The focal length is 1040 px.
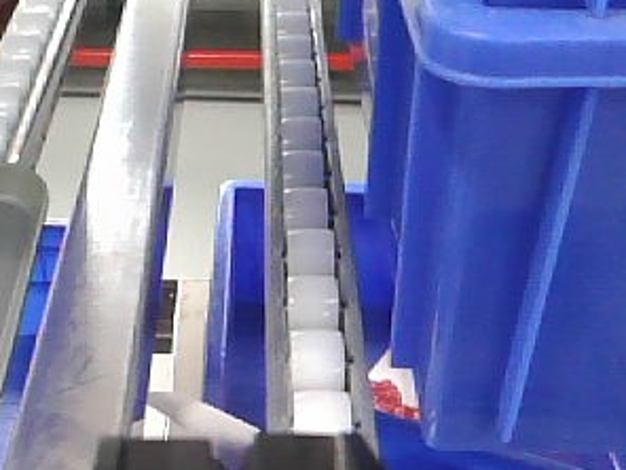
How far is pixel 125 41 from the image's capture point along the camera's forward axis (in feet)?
2.15

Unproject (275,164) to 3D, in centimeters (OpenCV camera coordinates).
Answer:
(-2.0, -3.9, 57.1)

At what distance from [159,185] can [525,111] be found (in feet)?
0.80

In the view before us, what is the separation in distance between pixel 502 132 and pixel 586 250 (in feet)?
0.17

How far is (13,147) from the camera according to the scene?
54.1 cm

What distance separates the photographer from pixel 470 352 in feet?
1.15

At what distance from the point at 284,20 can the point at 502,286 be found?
1.553 feet

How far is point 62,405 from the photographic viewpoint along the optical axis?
14.48 inches

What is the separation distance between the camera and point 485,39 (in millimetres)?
266

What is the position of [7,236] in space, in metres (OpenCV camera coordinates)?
(-0.135, 0.001, 0.451)

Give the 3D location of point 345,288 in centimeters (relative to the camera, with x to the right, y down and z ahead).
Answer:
(1.4, 2.4, 46.9)

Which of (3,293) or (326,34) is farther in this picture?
(326,34)

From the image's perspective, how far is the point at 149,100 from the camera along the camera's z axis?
579mm

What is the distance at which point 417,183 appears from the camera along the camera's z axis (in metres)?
0.34

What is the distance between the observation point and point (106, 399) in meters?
0.37

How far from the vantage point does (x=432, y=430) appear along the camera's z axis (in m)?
0.37

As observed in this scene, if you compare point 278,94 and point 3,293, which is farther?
point 278,94

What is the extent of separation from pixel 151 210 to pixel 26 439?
0.15m

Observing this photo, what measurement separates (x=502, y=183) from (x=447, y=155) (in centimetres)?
1.8

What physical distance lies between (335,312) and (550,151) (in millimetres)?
170

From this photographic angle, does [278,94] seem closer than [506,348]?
No
